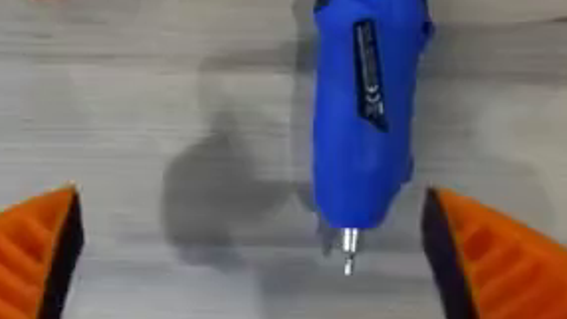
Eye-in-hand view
- For this image, determine the depth of pixel column 552, row 226. Roughly is fine. Don't use digits.
- Thirty-eight centimetres.
- I'd like to know the distance between pixel column 552, row 226 and pixel column 197, row 169. Roughly is fine. Don't use digits.
- Eighteen centimetres.
- how far pixel column 207, row 8 from pixel column 274, row 18
Roughly is fine. Don't use digits.
- Three centimetres.
- How far is pixel column 232, row 270 from me, looking through this camera? Roughly is fine. Don't use digits.
- Thirty-eight centimetres.
- Please tell me the depth of pixel column 542, row 203 as seen from the camera. Roughly is fine. Don't use digits.
- Thirty-eight centimetres.
- What is the depth value of pixel column 274, row 18? Roughly is fine. Don't use digits.
- Thirty-seven centimetres.
- distance from camera to pixel column 207, row 8? Roughly is fine. Don't use digits.
- Thirty-six centimetres.
